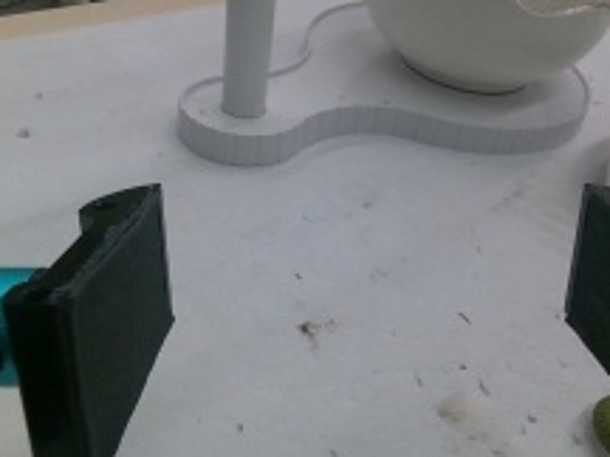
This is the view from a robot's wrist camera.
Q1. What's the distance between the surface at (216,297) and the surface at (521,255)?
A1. My estimate is 0.124 m.

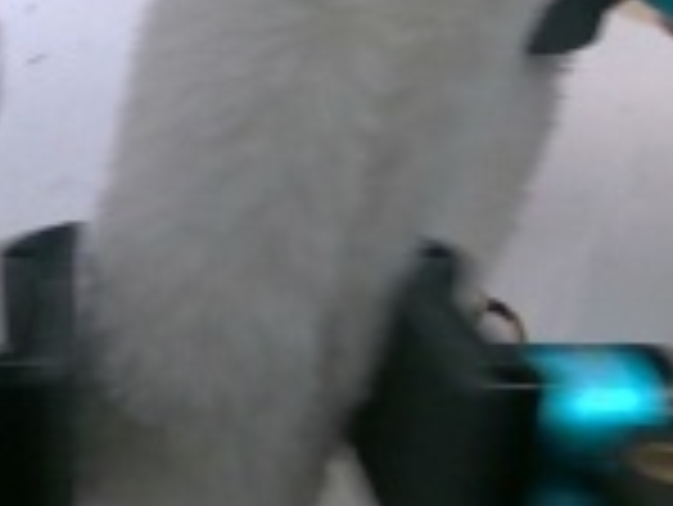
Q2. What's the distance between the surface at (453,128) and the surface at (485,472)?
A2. My estimate is 0.035 m.

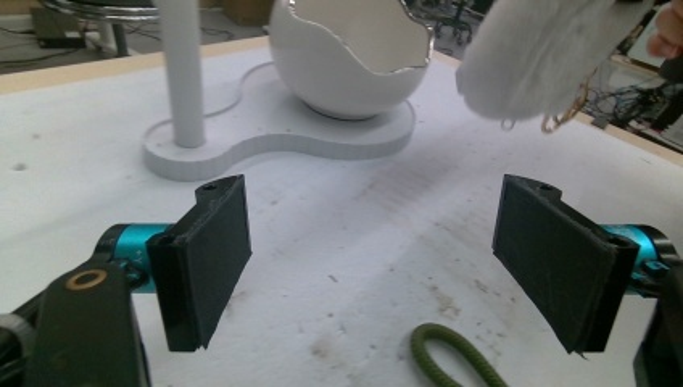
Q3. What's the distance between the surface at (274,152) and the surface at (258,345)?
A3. My estimate is 0.151 m.

